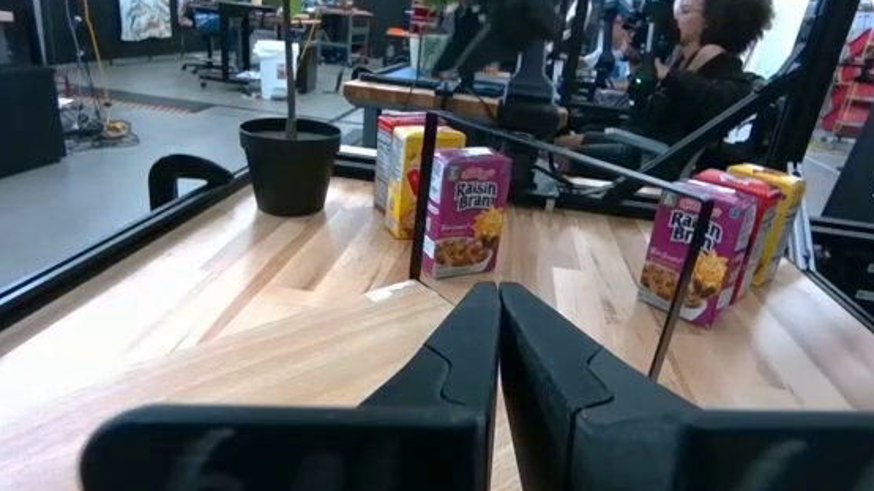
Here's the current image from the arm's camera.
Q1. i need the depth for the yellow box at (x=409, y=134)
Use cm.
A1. roughly 56.9 cm

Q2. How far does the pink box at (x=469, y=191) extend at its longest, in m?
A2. roughly 0.131 m

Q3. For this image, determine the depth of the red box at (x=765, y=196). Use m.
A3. roughly 0.493 m

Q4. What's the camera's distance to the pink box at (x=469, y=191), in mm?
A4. roughly 500 mm

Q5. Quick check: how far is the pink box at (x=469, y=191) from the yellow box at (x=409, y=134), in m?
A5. roughly 0.115 m

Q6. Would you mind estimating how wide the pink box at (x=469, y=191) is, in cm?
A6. roughly 8.2 cm

